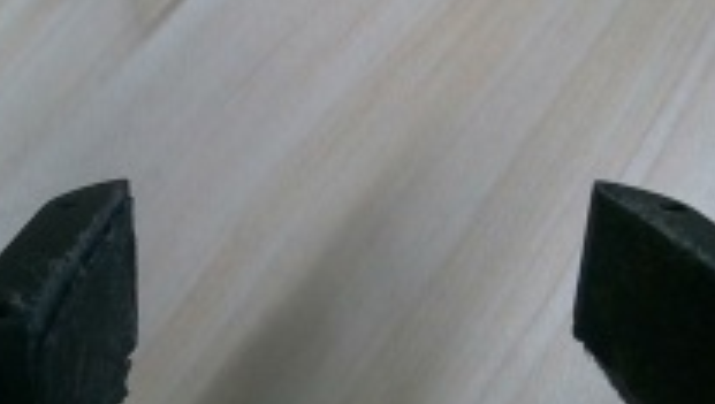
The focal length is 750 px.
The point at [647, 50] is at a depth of 182 millimeters.
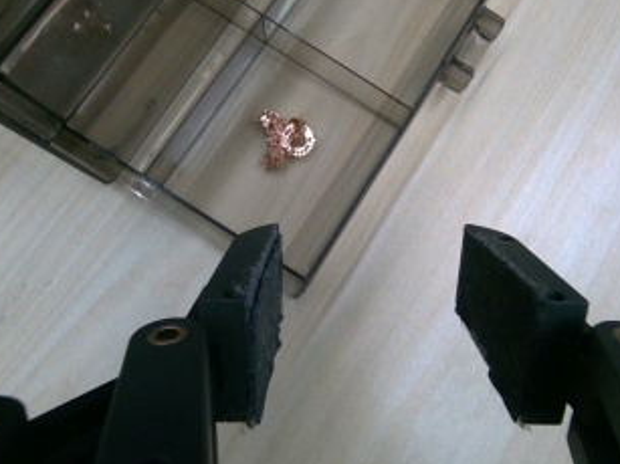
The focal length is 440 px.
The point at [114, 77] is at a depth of 177 millimeters.
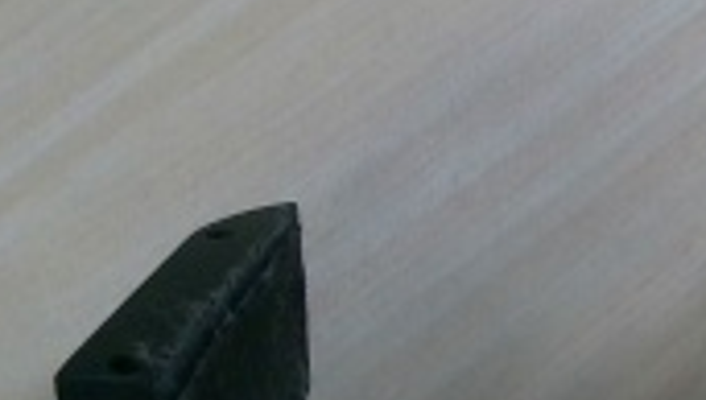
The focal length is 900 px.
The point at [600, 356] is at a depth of 131 millimeters.
